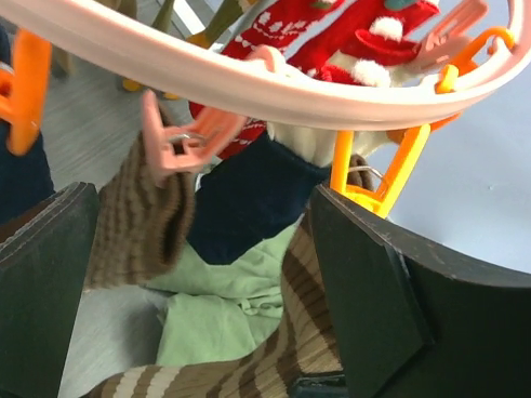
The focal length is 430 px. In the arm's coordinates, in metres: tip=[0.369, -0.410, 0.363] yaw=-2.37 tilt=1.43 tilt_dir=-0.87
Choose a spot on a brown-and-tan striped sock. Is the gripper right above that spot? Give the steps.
Brown-and-tan striped sock: at (302, 348)
Going straight down, the gripper lands at: (60, 322)
Error right in the image ≈ 0.057 m
Error up in the image ≈ -0.046 m
Image right, in the arm's axes = (cos(yaw), sin(yaw)) = (cos(-2.37), sin(-2.37)) = (-0.717, -0.697)
Image up, in the arm's axes = (-sin(yaw), cos(yaw)) = (0.697, -0.717)
Move = error right × image right + error up × image up = 0.057 × (-0.717, -0.697) + (-0.046) × (0.697, -0.717) = (-0.073, -0.007) m
Target = tip + move = (0.369, -0.410) + (-0.073, -0.007) = (0.296, -0.417) m
Length of the move = √((-0.073)² + (-0.007)²) = 0.073 m
Lined up (within 0.02 m)? 0.073 ≥ 0.02, so no
